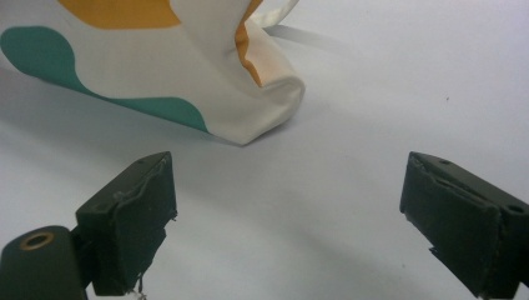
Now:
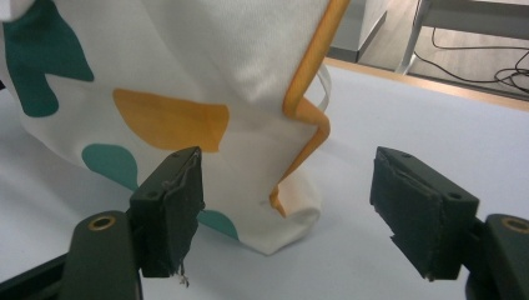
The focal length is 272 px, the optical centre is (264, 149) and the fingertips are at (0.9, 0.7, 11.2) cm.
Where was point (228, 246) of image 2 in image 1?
[195, 140]
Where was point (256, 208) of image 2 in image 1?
[219, 65]
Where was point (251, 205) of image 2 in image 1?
[212, 65]
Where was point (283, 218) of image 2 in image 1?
[258, 87]
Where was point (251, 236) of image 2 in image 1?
[221, 124]
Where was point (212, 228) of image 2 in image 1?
[174, 121]
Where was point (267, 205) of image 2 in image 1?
[234, 59]
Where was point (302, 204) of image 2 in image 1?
[281, 70]
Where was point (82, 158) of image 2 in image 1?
[2, 50]
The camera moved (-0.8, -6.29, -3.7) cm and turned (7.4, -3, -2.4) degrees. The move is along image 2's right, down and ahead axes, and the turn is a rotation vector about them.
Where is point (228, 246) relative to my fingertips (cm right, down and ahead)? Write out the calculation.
Same point in image 1: (195, 140)
Lens distortion: small
Corrected for the turn = (195, 140) rotated by (-7.4, 3, 2.4) degrees = (209, 173)
Disparity in y = 173 - 246 = -73 px
Pixels from centre = 173 - 149 = 24 px
Depth = (focal length * move down - pixels from centre * move ahead) / disparity = (272 * (-6.29) - 24 * (-3.7)) / (-73) = (-1710.88 - (-88.8)) / (-73) = -1622.08 / (-73) = 22.2 cm
Right of the camera = (x - centre x) * depth / focal length = (228 - 264) * 22.2 / 272 = -2.9 cm
Down from the camera = (y - centre y) * depth / focal length = (246 - 149) * 22.2 / 272 = 7.9 cm
Offset = (right, down, depth) - fingertips = (-2.9, 7.9, 22.2) - (0.9, 0.7, 11.2) = (-3.8, 7.2, 11.0) cm
If I closed now, would that point be between the fingertips? no
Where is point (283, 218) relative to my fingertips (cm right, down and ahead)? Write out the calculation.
Same point in image 1: (258, 87)
Lens distortion: small
Corrected for the turn = (258, 87) rotated by (-7.4, 3, 2.4) degrees = (274, 123)
Disparity in y = 123 - 218 = -95 px
Pixels from centre = 123 - 149 = -26 px
Depth = (focal length * move down - pixels from centre * move ahead) / disparity = (272 * (-6.29) - (-26) * (-3.7)) / (-95) = (-1710.88 - 96.2) / (-95) = -1807.08 / (-95) = 19.0 cm
Right of the camera = (x - centre x) * depth / focal length = (283 - 264) * 19.0 / 272 = 1.3 cm
Down from the camera = (y - centre y) * depth / focal length = (218 - 149) * 19.0 / 272 = 4.8 cm
Offset = (right, down, depth) - fingertips = (1.3, 4.8, 19.0) - (0.9, 0.7, 11.2) = (0.4, 4.1, 7.8) cm
If I closed now, would that point be between the fingertips? no
